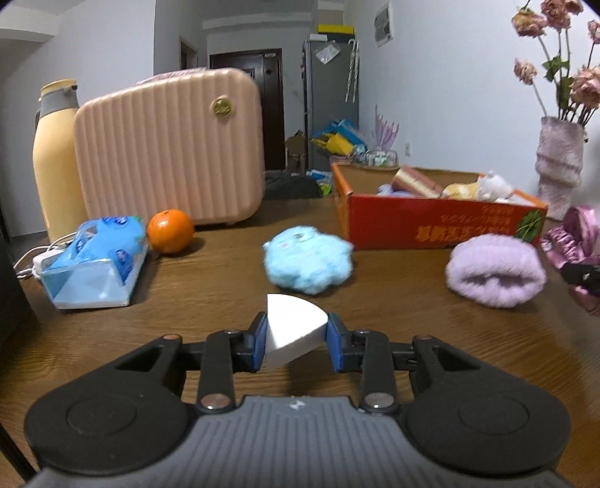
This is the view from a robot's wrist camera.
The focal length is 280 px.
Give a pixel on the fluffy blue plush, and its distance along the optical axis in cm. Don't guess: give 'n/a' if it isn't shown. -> x=308, y=259, 25.8 cm
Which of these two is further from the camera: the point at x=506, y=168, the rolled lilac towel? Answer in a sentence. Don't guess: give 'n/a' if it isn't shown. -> Measured from the camera, the farther of the point at x=506, y=168 and the rolled lilac towel is the point at x=506, y=168.
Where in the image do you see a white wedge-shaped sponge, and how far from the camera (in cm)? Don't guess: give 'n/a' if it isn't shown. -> x=293, y=330, 13.7 cm
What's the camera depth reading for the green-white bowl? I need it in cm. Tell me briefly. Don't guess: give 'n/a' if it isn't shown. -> n/a
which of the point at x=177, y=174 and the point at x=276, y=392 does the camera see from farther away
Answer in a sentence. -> Out of the point at x=177, y=174 and the point at x=276, y=392, the one further from the camera is the point at x=177, y=174.
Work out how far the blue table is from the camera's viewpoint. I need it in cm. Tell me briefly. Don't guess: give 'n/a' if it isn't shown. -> n/a
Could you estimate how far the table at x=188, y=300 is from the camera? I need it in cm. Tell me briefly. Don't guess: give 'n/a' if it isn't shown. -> The table at x=188, y=300 sits 25.4 cm from the camera.
